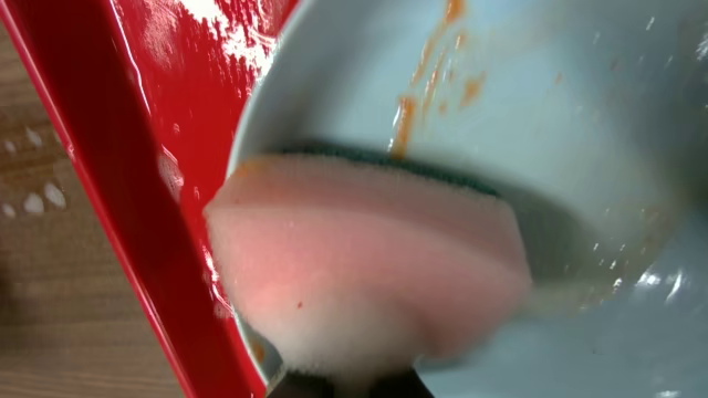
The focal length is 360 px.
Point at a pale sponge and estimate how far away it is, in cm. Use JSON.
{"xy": [370, 254], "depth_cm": 7.0}
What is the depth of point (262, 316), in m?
0.074
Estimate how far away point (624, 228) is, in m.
0.082
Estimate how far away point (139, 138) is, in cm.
9.9
